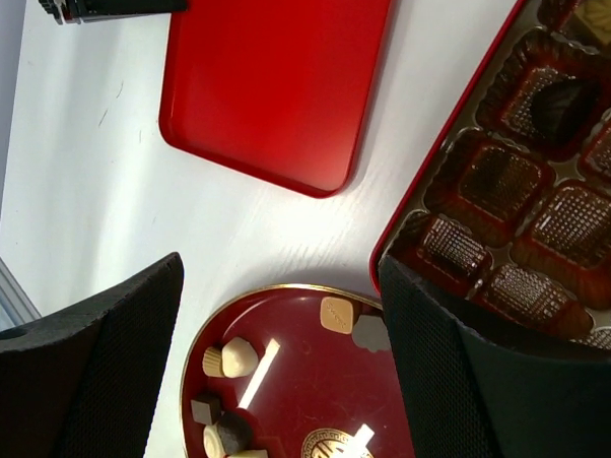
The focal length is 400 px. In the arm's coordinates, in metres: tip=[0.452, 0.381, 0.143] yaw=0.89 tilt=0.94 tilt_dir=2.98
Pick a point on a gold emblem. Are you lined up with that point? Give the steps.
Gold emblem: at (321, 443)
Where the gripper would land if it went straight down: (392, 227)
Offset right in the image: about -0.051 m
Offset up in the image: about -0.169 m
Image right, in the arm's axes = (cos(yaw), sin(yaw)) = (cos(0.89), sin(0.89)) = (0.629, 0.777)
Image up, in the arm's axes = (-sin(yaw), cos(yaw)) = (-0.777, 0.629)
Move = offset right * image right + offset up * image up = -0.051 * (0.629, 0.777) + (-0.169) * (-0.777, 0.629) = (0.099, -0.146) m
Target = tip + move = (0.452, 0.381) + (0.099, -0.146) = (0.551, 0.235) m
Distance to move = sqrt(0.099^2 + (-0.146)^2) = 0.176 m
Lined up (within 0.02 m)? 0.176 >= 0.02, so no
